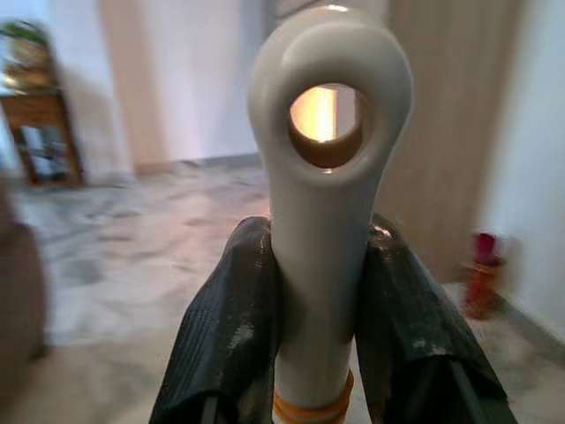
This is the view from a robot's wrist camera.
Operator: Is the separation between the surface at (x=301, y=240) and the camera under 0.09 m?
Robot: yep
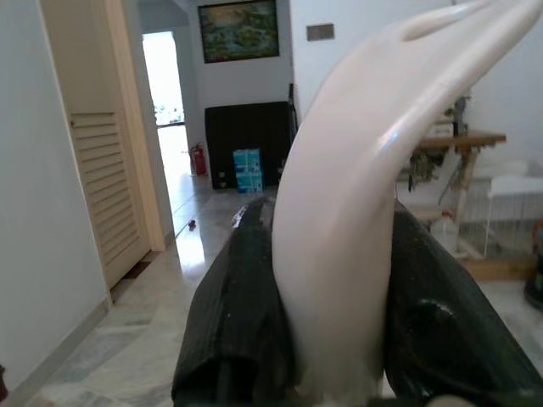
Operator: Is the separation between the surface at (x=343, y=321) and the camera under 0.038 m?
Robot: nope
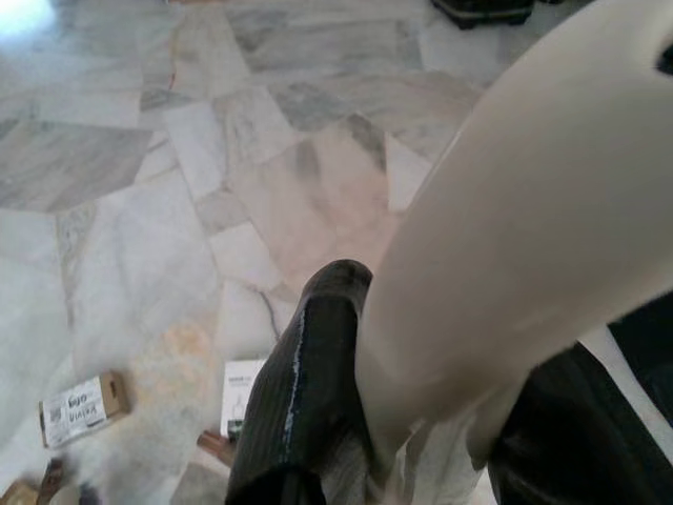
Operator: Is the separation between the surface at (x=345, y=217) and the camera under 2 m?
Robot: yep
